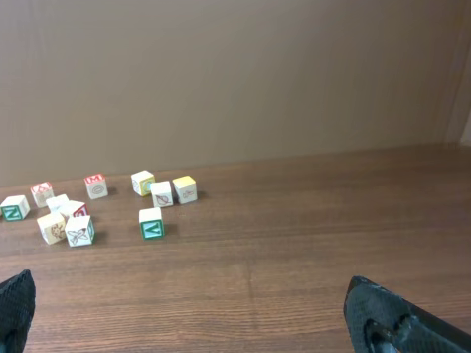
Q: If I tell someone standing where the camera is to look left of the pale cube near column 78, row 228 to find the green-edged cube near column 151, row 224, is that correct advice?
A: no
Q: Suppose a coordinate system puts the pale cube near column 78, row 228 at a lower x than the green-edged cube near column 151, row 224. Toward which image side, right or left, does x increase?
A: right
